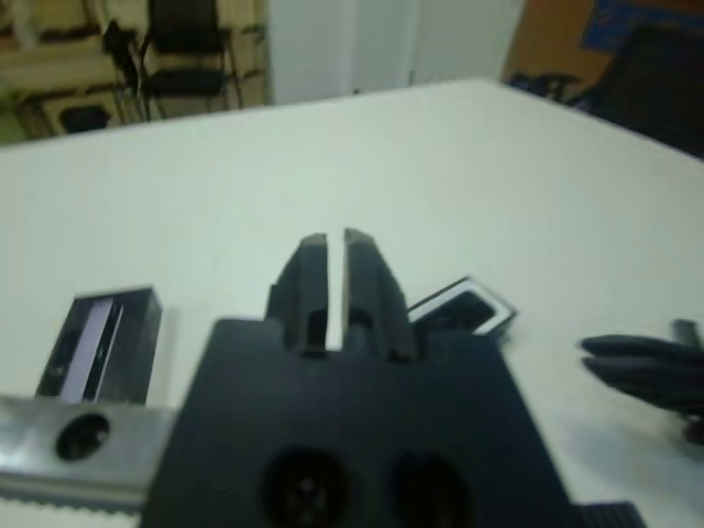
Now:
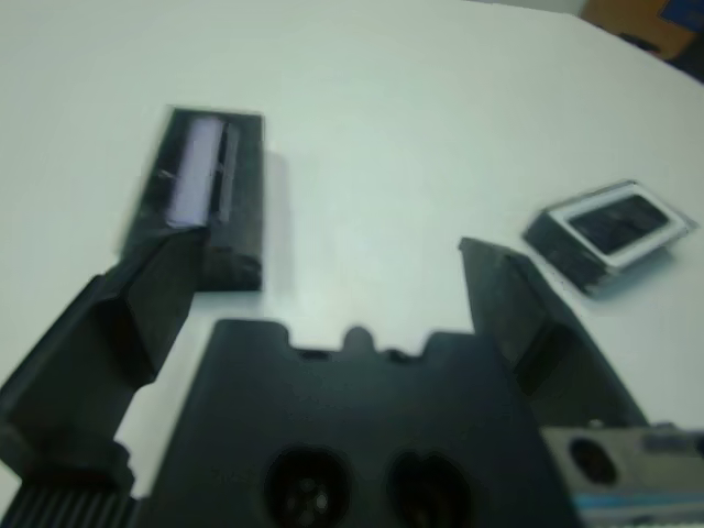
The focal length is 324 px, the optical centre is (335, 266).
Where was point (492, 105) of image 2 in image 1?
[404, 195]
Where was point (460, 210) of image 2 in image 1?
hidden
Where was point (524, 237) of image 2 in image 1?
hidden
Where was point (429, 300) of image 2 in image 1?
hidden
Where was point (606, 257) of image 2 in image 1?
hidden
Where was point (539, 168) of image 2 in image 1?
[440, 256]
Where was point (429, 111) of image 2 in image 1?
[343, 215]
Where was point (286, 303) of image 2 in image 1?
hidden
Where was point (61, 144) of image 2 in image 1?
[19, 316]
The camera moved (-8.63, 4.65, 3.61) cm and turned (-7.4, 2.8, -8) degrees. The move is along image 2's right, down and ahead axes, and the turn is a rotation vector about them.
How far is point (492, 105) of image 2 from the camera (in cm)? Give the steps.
In image 1: (404, 195)
Lens distortion: small
With the camera's turn undone = (404, 195) rotated by (7.4, -2.8, 8) degrees = (402, 160)
Shift in x = 402 - 492 = -90 px
Pixels from centre = 402 - 335 = 67 px
Depth = (focal length · move right - pixels from centre · move ahead) / shift = (324 · (-8.63) - 67 · 3.61) / (-90) = (-2796.12 - 241.87) / (-90) = -3037.99 / (-90) = 33.8 cm
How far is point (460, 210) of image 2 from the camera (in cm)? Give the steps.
In image 1: hidden, so can't triangulate
Depth by eye ≈ 22.3 cm
